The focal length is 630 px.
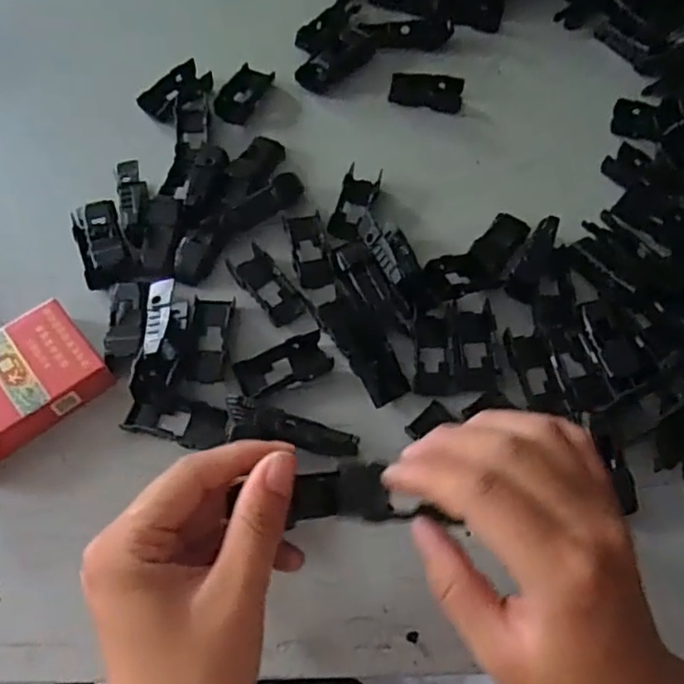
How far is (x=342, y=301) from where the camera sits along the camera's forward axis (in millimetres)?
375

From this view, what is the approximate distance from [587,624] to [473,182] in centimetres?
30.8

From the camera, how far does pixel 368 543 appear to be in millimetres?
313

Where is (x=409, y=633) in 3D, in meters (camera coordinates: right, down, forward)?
(0.032, 0.137, 0.297)

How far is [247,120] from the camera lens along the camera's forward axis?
45.0 cm

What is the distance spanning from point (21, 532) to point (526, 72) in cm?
46.1

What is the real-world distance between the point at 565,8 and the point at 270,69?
0.841 feet

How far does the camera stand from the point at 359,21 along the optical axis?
0.502 meters

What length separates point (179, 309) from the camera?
37.2 centimetres

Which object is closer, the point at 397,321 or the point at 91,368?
the point at 91,368

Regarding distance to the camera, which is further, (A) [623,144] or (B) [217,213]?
(A) [623,144]

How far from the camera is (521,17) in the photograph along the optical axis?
51.9cm

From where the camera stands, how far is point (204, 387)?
1.154ft

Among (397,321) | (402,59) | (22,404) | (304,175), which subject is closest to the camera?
(22,404)

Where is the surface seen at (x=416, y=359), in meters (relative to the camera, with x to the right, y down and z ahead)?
(0.042, 0.010, 0.356)

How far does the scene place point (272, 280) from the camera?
0.386 m

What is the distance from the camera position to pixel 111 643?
20.4 cm

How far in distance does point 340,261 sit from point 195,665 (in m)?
0.240

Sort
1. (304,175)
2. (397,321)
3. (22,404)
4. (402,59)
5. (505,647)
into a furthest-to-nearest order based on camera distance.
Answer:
(402,59)
(304,175)
(397,321)
(22,404)
(505,647)

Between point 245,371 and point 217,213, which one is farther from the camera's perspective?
point 217,213

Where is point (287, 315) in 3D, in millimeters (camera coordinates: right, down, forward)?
(-32, -16, 374)

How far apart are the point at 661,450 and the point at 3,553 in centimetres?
33.8

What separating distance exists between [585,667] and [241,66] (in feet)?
1.434
